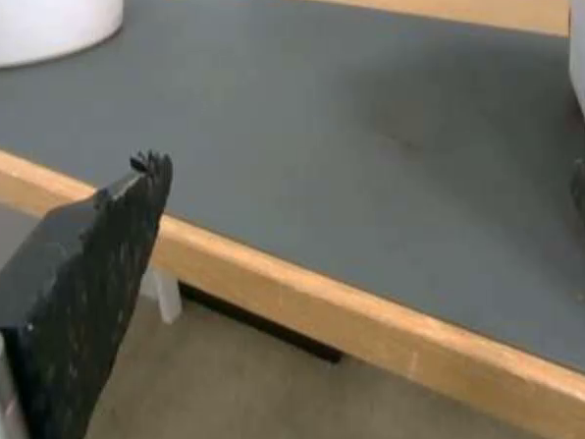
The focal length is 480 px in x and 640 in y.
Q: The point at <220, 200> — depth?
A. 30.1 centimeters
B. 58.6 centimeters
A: A
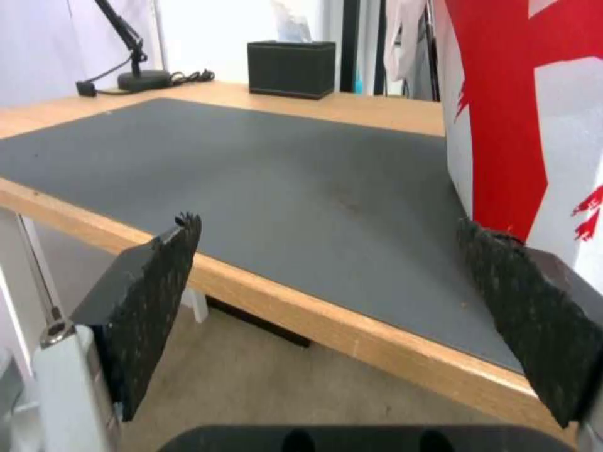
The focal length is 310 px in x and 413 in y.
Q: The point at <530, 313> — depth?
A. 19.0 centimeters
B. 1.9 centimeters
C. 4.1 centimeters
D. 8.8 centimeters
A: D
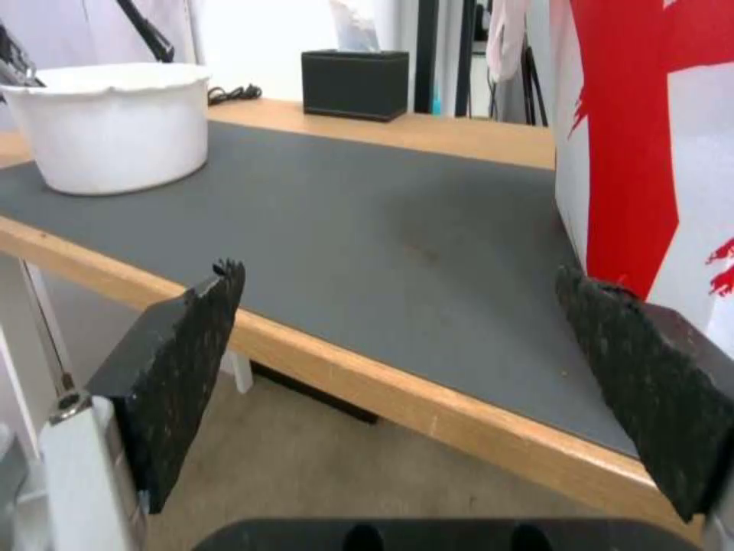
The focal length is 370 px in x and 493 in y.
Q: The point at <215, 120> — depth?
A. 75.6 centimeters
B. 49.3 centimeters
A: A
